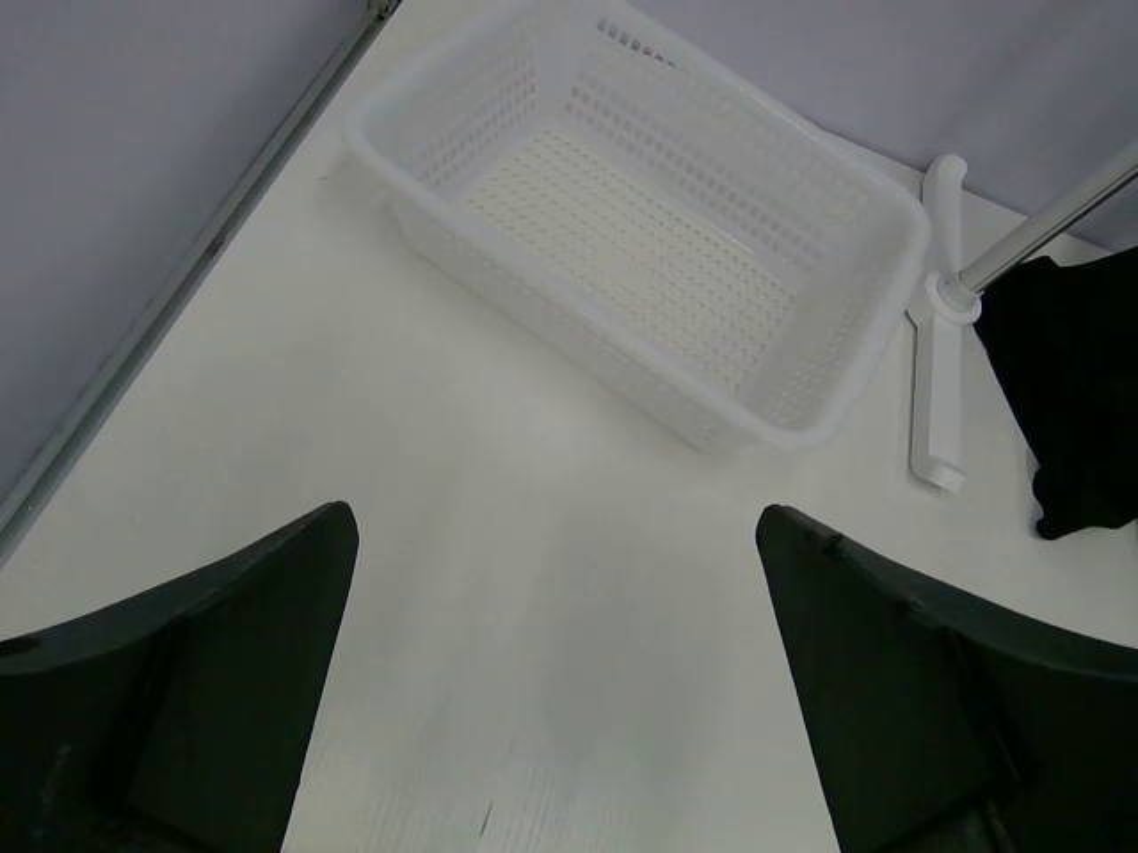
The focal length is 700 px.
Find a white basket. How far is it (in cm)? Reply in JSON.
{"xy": [582, 167], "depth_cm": 57.4}
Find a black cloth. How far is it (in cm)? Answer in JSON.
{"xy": [1057, 327], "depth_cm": 58.0}
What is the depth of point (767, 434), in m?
0.382
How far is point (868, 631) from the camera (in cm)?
9.9
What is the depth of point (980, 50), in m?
0.590
